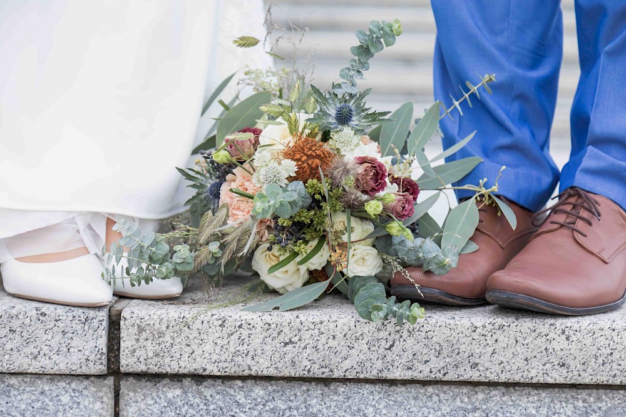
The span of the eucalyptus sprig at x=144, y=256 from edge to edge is 0.073m.
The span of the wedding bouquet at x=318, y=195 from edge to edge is 0.408m.
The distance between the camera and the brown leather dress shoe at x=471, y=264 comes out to 1.128m.
